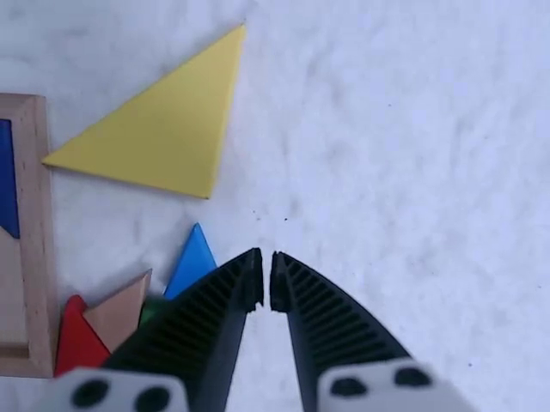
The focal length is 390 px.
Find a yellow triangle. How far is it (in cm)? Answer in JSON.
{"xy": [162, 137], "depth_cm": 15.5}
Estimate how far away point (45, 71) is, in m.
0.158
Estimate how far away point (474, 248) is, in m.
0.169
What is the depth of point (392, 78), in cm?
15.8
